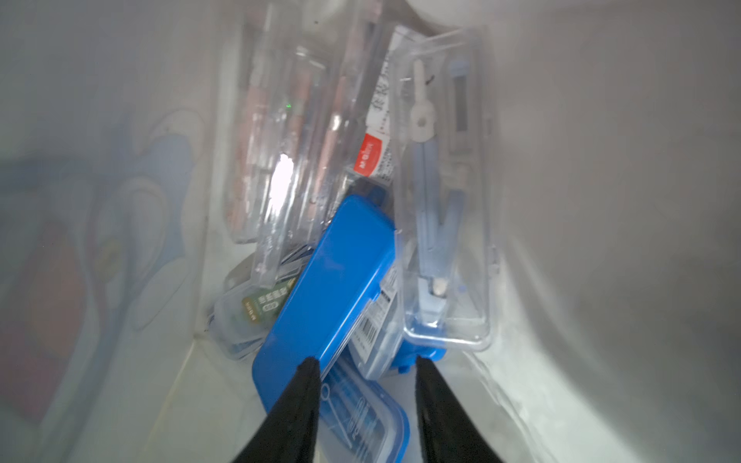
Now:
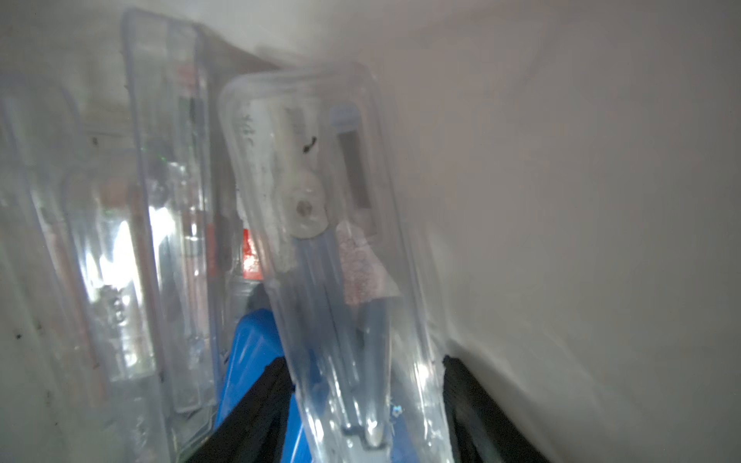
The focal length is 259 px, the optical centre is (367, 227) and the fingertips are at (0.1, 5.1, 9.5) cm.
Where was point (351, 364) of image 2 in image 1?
[432, 233]
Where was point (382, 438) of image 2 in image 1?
[444, 291]
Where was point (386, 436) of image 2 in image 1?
[448, 291]
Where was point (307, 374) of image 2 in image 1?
[408, 229]
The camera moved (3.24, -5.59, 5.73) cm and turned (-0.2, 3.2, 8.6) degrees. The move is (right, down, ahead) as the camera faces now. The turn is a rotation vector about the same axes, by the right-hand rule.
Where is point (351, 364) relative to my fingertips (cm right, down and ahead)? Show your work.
Match in image 1: (432, 233)
Lens distortion: small
Corrected for the turn = (432, 233) rotated by (0.2, -3.2, -8.6) degrees = (417, 223)
Shift in y = 223 - 364 = -141 px
Pixels from centre = 223 - 227 = -4 px
Depth = (focal length · move down - pixels from centre · move ahead) / shift = (259 · (-5.59) - (-4) · 5.73) / (-141) = (-1447.81 - (-22.92)) / (-141) = -1424.89 / (-141) = 10.1 cm
Right of the camera ≈ -0.6 cm
Down from the camera ≈ 5.0 cm
Offset = (right, down, depth) - fingertips = (-0.6, 5.0, 10.1) - (0.1, 5.1, 9.5) = (-0.7, -0.1, 0.6) cm
Is that point where the fingertips would close? maybe
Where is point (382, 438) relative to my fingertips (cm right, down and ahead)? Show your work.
Match in image 1: (444, 291)
Lens distortion: small
Corrected for the turn = (444, 291) rotated by (0.2, -3.2, -8.6) degrees = (437, 278)
Shift in y = 278 - 438 = -160 px
Pixels from centre = 278 - 227 = 51 px
Depth = (focal length · move down - pixels from centre · move ahead) / shift = (259 · (-5.59) - 51 · 5.73) / (-160) = (-1447.81 - 292.23) / (-160) = -1740.04 / (-160) = 10.9 cm
Right of the camera ≈ 0.6 cm
Down from the camera ≈ 8.3 cm
Offset = (right, down, depth) - fingertips = (0.6, 8.3, 10.9) - (0.1, 5.1, 9.5) = (0.5, 3.2, 1.4) cm
Is that point where the fingertips would close? no
